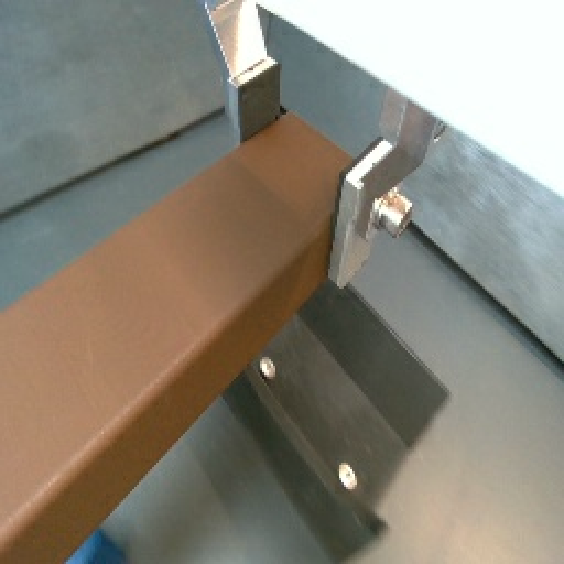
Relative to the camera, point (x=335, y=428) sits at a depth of 9.3 in.
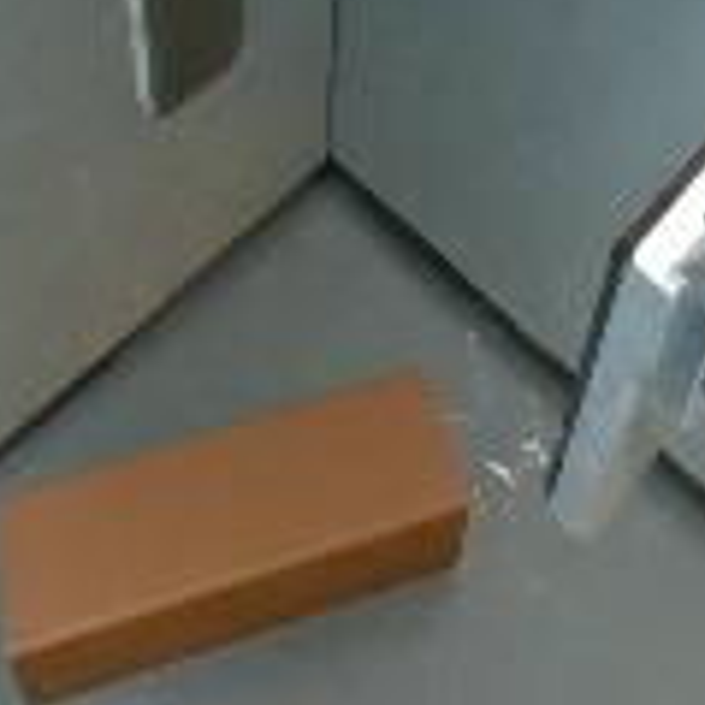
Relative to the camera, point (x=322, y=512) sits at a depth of 11.8 in.
